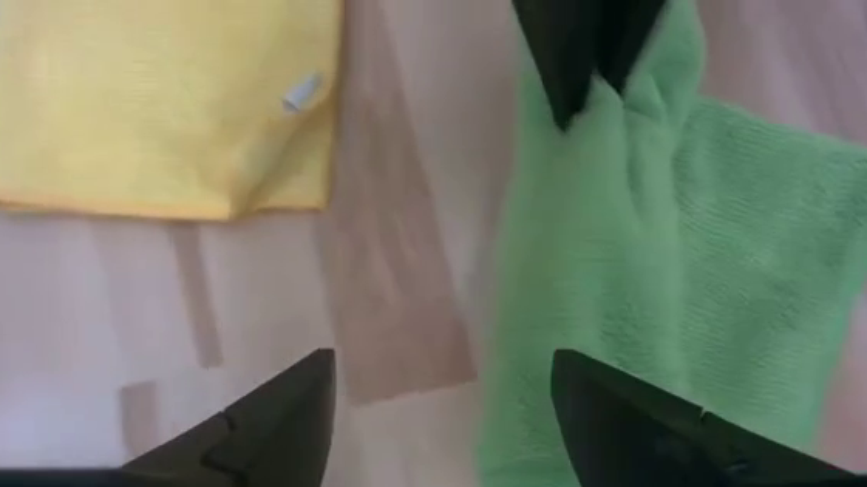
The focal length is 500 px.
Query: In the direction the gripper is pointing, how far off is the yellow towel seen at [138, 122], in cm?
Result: 11.0 cm.
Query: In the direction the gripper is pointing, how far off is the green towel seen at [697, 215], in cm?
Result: 7.9 cm.
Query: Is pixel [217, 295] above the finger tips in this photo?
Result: Yes.
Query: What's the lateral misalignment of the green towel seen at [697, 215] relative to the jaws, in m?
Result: Right 0.098 m.
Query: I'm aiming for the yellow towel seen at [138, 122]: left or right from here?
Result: Left.
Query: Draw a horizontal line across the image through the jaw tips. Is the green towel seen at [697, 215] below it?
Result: No.
